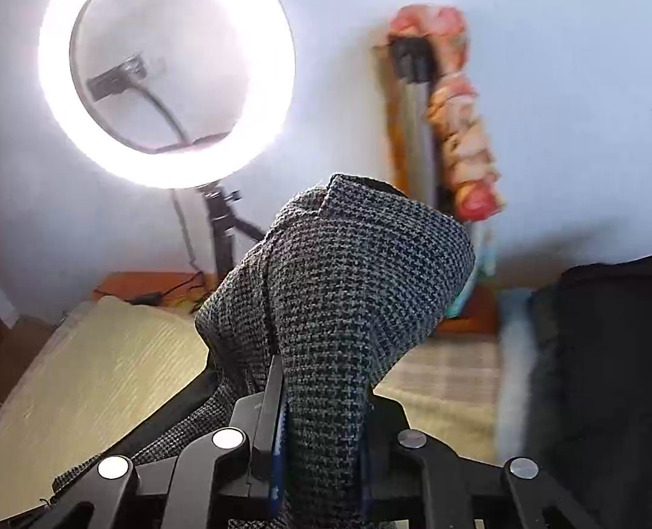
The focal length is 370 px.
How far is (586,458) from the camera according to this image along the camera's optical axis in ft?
0.59

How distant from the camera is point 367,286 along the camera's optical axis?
0.09 metres

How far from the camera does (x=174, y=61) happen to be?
0.30m

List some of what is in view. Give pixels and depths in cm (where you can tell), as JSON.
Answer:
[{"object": "rolled mat", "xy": [461, 114], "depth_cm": 23.6}, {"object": "dark folded garment", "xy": [649, 404]}, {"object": "pants", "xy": [340, 314], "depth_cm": 8.8}, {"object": "lit ring light", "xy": [165, 58]}]

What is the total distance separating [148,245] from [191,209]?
0.16 metres

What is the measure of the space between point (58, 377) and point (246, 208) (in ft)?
1.37

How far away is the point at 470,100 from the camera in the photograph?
0.763 feet

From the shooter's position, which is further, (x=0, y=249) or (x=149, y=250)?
(x=0, y=249)

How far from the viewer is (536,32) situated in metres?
0.22

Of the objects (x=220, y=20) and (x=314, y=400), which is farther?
(x=220, y=20)

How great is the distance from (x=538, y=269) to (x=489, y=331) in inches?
3.43

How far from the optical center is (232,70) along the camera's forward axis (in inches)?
11.29

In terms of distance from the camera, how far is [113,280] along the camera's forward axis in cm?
68.7

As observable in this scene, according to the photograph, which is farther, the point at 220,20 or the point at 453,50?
the point at 220,20

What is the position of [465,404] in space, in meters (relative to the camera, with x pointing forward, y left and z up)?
(0.318, -0.132, -0.129)

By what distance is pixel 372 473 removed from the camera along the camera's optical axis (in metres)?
0.07

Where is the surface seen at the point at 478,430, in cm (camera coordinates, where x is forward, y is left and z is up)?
(29.0, -13.6, -14.5)

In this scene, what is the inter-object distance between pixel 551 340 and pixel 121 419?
479 mm
